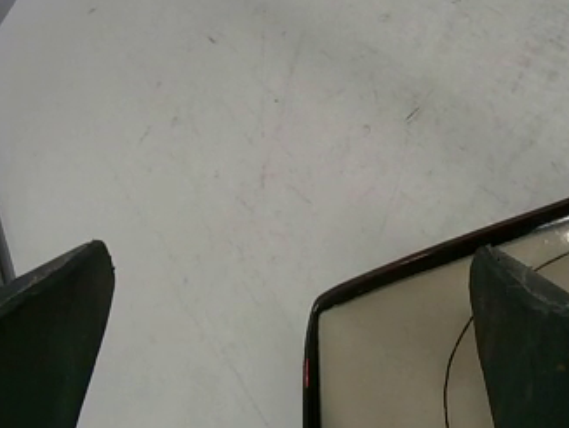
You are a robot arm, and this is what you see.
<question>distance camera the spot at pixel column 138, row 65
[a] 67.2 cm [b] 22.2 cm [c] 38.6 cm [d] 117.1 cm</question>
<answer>c</answer>
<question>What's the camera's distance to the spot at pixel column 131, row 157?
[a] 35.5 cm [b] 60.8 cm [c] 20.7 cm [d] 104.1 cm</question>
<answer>a</answer>
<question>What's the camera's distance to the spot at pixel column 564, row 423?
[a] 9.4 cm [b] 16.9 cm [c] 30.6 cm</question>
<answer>a</answer>
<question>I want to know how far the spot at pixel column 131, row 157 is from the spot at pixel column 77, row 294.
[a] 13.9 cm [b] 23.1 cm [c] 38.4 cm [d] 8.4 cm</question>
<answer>b</answer>
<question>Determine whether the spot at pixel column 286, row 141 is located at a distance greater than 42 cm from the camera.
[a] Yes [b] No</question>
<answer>b</answer>
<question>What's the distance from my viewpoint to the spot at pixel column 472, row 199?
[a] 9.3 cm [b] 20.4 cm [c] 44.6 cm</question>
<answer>b</answer>
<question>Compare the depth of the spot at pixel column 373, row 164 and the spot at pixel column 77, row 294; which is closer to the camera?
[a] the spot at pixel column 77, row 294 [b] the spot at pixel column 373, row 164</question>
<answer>a</answer>
